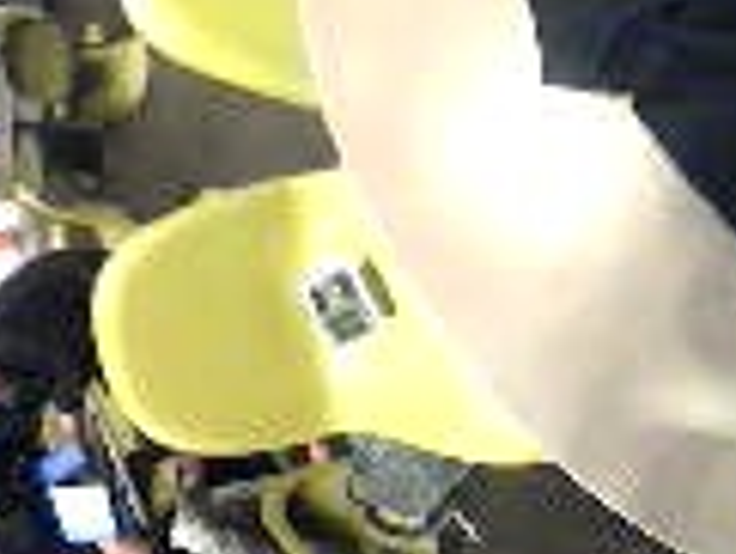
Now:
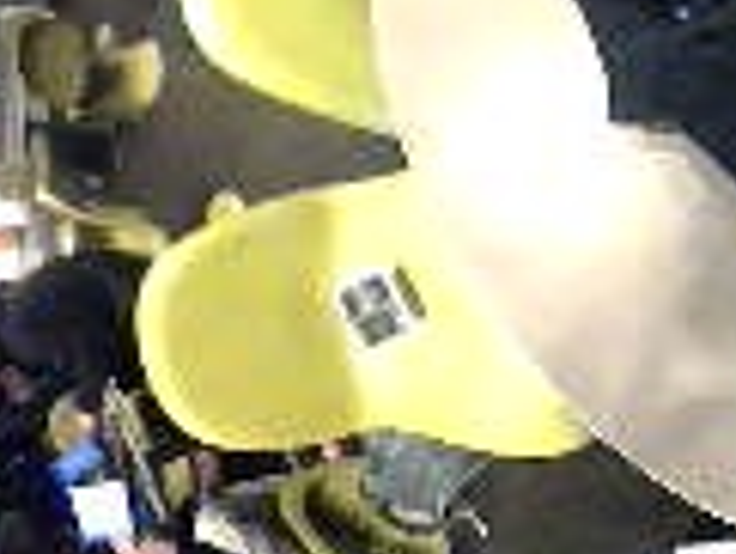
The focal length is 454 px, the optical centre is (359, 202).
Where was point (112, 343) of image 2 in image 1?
[82, 344]
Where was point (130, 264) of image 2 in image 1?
[98, 263]
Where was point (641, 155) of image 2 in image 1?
[593, 110]
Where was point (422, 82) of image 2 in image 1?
[343, 43]
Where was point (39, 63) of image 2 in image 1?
[23, 62]
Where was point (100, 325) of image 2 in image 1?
[73, 326]
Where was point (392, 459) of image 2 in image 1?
[376, 462]
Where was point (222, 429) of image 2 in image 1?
[184, 432]
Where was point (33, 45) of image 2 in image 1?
[17, 44]
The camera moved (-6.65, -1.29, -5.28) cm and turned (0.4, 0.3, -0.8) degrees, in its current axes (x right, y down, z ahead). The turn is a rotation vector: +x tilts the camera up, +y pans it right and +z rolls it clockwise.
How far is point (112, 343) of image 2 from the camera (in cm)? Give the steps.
Match in image 1: (82, 344)
Lens distortion: too large to triangulate
Depth ≈ 135.8 cm
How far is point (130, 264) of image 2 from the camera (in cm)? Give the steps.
Match in image 1: (98, 263)
Lens distortion: too large to triangulate
Depth ≈ 155.2 cm
